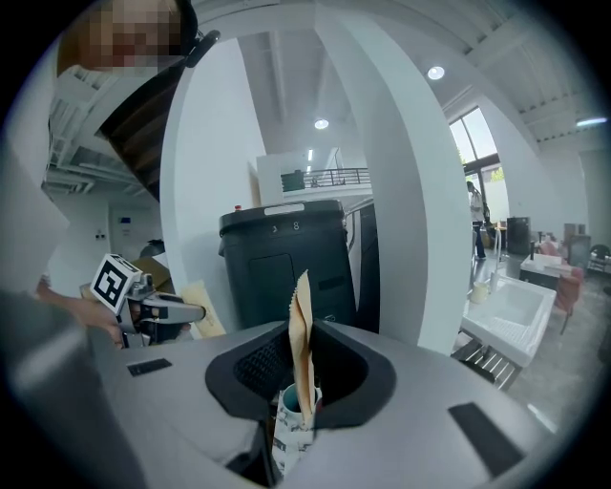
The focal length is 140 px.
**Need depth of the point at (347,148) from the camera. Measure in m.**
Depth: 5.06 m.

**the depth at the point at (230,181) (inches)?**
Around 40 in.

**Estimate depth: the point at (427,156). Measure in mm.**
The depth is 256 mm.

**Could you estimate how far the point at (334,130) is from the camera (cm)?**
The point at (334,130) sits about 462 cm away.

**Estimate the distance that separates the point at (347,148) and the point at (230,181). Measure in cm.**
I'd say 578 cm.

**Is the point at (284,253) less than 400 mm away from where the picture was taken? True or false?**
False

